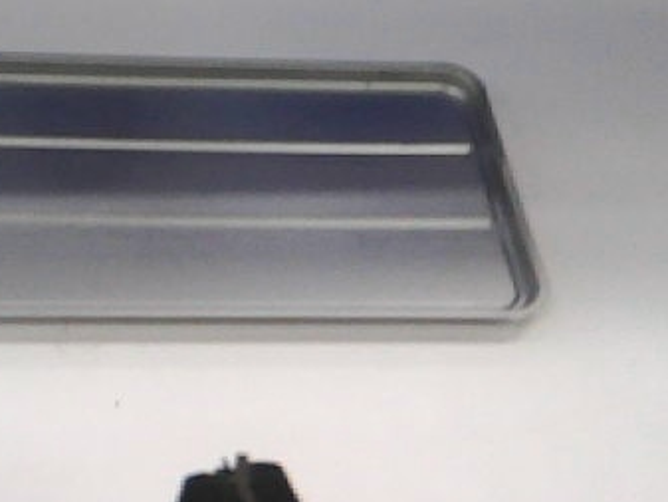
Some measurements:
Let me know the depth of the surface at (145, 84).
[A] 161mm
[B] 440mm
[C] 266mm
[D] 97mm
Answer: B
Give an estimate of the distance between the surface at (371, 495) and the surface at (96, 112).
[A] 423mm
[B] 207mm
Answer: B
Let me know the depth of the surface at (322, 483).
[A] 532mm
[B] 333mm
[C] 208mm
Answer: B
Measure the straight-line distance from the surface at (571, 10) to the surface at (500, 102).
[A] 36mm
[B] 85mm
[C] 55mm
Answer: B
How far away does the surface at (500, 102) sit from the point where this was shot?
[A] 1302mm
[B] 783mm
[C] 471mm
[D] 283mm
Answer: C
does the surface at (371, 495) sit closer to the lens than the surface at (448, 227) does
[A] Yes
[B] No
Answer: A
